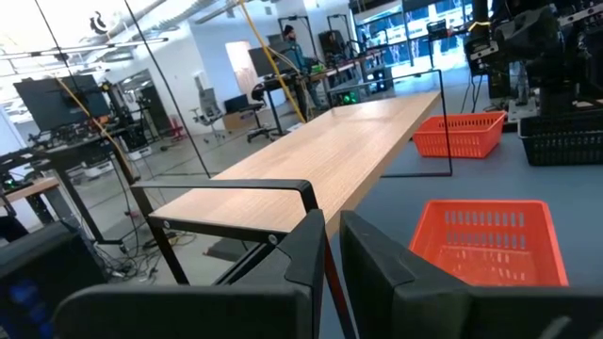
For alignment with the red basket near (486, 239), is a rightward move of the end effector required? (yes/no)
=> yes
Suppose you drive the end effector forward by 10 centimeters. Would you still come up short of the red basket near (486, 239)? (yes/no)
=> yes
